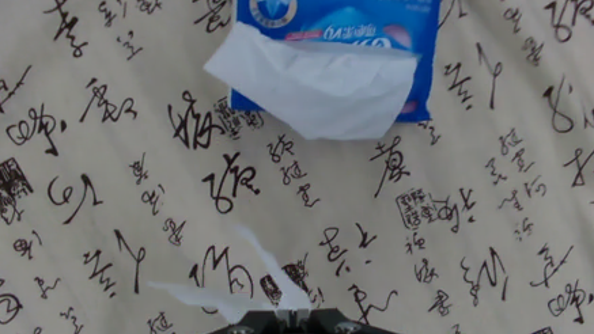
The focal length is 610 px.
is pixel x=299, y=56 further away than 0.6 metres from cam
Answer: No
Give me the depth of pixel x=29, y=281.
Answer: Around 0.44 metres
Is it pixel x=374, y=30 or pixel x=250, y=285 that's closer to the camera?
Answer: Pixel x=374, y=30
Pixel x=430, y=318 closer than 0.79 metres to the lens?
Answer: Yes
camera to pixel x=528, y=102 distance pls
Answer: Around 0.46 metres
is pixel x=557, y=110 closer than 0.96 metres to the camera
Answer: Yes
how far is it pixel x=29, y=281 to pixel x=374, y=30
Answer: Around 0.30 metres
